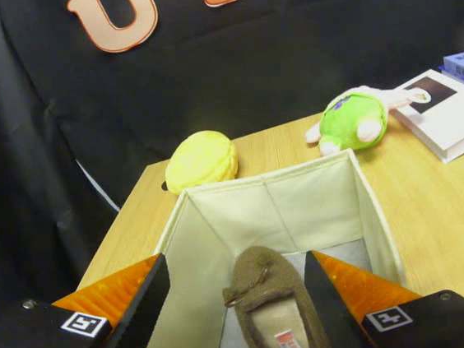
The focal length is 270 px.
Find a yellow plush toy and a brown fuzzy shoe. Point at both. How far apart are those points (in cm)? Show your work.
Yellow plush toy: at (204, 163), depth ≈ 52.6 cm
Brown fuzzy shoe: at (284, 336), depth ≈ 23.2 cm
Difference across the image ≈ 24.2 cm
Depth difference = 52.6 - 23.2 = 29.4 cm
Straight-line distance = √(difference across the image² + depth difference²) = √(24.2² + 29.4²) = 38.1 cm
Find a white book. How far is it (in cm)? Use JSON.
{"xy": [452, 122], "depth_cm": 37.1}
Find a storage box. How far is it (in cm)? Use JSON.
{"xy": [303, 208], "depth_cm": 28.8}
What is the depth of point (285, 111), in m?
0.782
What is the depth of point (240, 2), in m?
0.619
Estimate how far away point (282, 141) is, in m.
0.646
